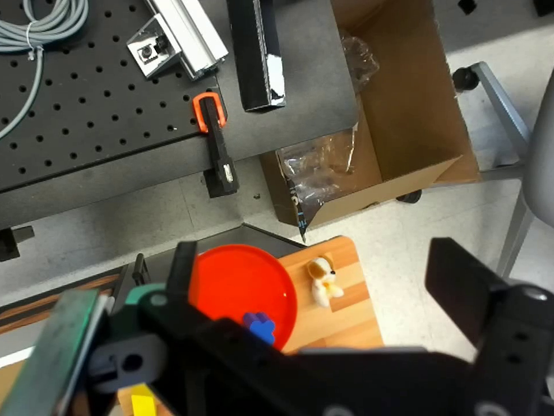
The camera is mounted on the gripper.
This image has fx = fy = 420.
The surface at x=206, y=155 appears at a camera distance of 0.528 meters.
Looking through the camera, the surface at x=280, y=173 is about 0.861 meters away.
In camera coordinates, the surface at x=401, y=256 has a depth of 1.320 meters.
